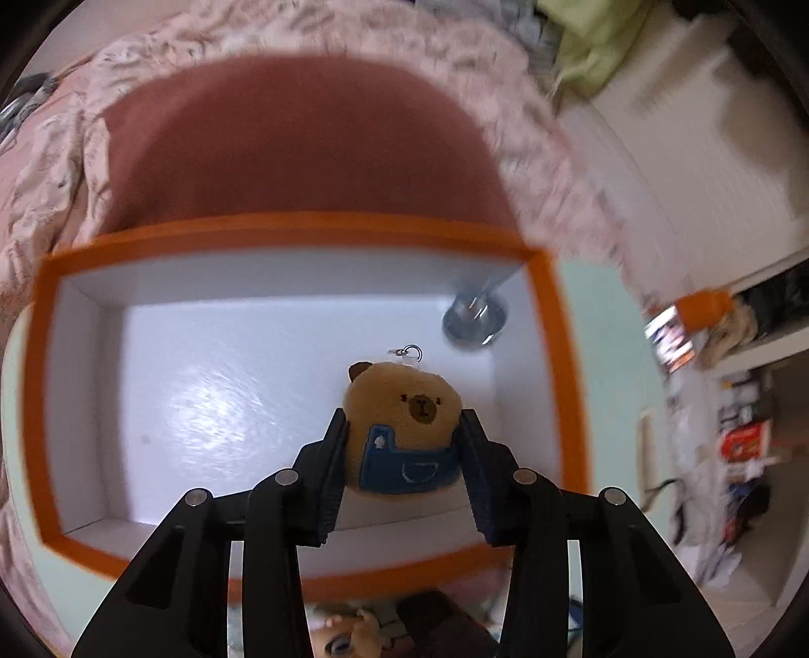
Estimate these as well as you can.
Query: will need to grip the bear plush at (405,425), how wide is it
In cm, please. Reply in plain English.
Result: The true width of the bear plush at (405,425) is 3.7cm.
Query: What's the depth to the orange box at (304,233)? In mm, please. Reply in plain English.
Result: In camera coordinates, the orange box at (304,233) has a depth of 104mm.
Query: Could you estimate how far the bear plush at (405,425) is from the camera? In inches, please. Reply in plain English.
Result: The camera sees the bear plush at (405,425) at a depth of 4.1in.
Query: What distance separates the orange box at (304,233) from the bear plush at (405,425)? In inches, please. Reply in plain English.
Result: The direct distance between the orange box at (304,233) and the bear plush at (405,425) works out to 3.0in.
